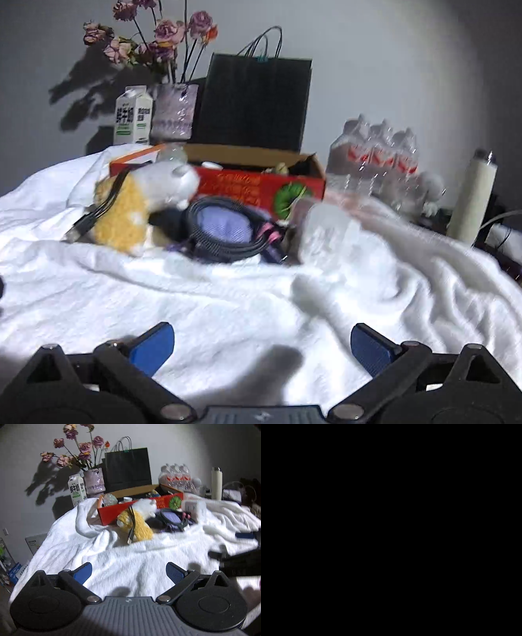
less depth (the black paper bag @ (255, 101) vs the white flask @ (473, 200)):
the white flask
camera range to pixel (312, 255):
0.281 m
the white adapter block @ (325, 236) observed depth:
0.279 m
